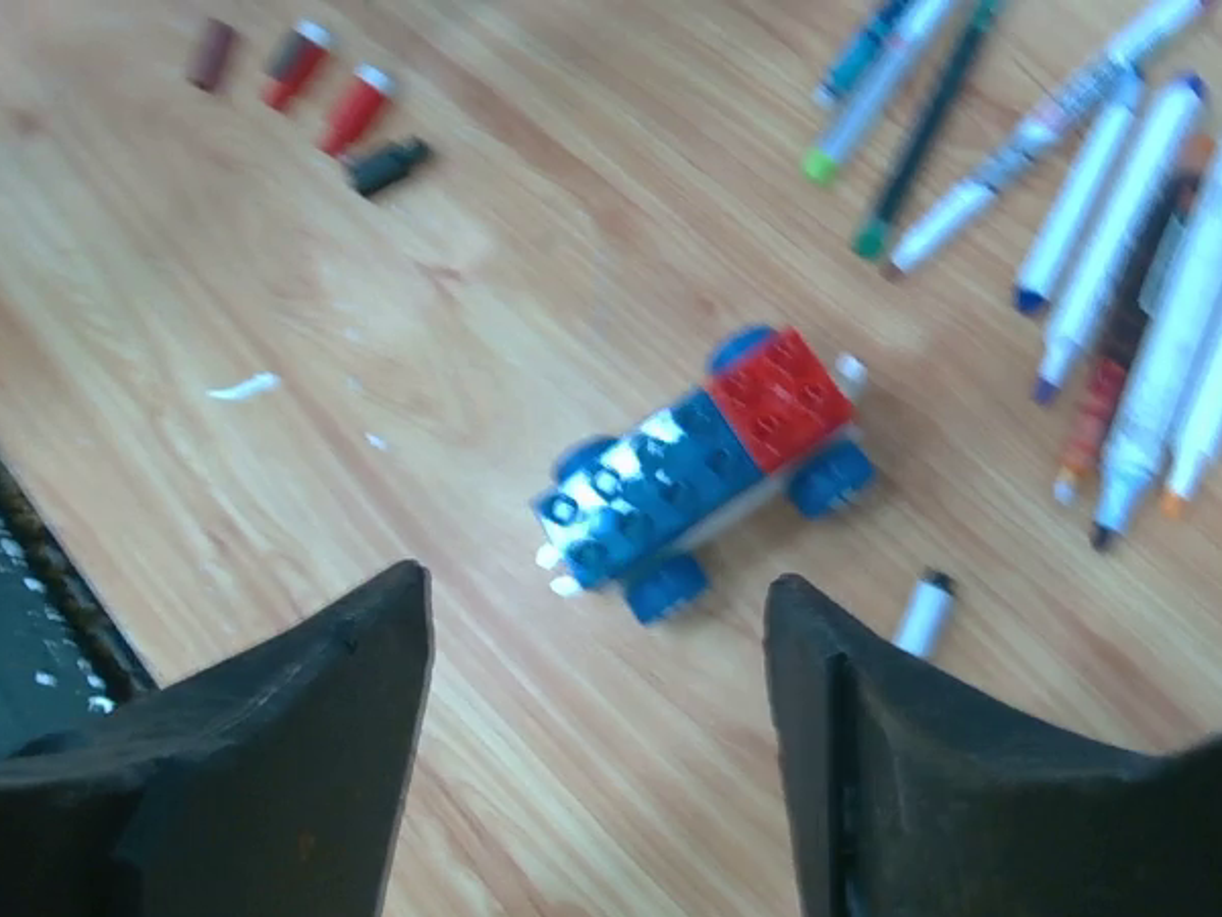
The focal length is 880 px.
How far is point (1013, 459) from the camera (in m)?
0.275
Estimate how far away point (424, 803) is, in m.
0.315
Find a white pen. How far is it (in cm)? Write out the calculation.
Location: (1176, 111)
Opposite edges: (1034, 398), (1193, 75)
Size in the image = √((1193 - 1034)² + (398 - 75)²) = 360 px
True size ≈ 11.1 cm
Depth = focal length · true size / size in the image = 880 · 11.1 / 360 = 27.1 cm
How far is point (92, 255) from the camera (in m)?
0.409
